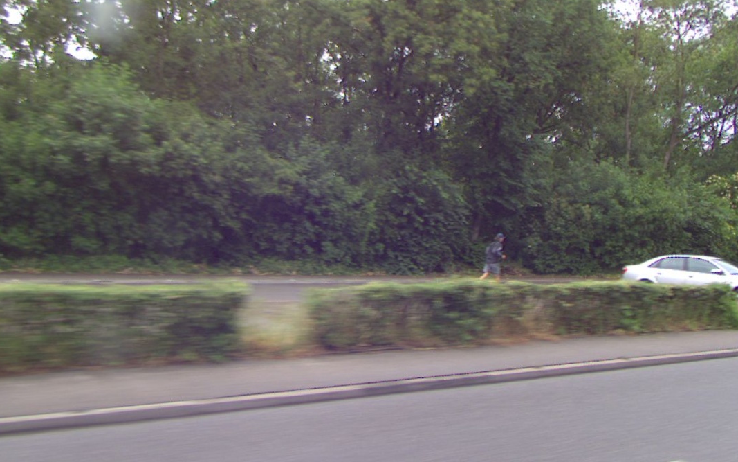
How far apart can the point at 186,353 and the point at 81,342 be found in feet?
3.96

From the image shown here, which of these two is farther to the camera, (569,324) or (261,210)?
(261,210)

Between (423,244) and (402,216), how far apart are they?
251cm

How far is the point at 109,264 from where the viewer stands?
935 inches

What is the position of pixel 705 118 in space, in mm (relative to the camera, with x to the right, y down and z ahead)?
(23064, -7445, 49857)

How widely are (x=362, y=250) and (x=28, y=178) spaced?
1504 centimetres

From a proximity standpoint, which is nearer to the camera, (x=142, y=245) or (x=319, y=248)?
(x=142, y=245)

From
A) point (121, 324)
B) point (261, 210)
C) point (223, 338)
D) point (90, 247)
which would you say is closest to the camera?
point (121, 324)

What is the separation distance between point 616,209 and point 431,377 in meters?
31.4

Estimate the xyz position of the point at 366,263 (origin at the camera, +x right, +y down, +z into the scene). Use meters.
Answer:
(-0.14, 1.46, 31.77)

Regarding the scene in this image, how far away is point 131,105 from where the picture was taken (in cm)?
2208

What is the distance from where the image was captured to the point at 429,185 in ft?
106

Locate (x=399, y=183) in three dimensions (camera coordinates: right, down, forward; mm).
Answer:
(1381, -2168, 32775)

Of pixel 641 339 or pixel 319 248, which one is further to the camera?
pixel 319 248

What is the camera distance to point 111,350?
24.8 feet

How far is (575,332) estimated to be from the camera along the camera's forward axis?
1210 cm

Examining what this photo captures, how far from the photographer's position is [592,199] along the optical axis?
3817cm

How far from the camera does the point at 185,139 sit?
79.0ft

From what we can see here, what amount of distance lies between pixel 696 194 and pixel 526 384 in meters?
37.8

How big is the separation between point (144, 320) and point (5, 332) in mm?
1517

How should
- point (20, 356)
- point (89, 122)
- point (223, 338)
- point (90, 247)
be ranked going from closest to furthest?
point (20, 356) < point (223, 338) < point (89, 122) < point (90, 247)

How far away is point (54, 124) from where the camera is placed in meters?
22.0

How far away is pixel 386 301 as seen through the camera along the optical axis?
983 centimetres
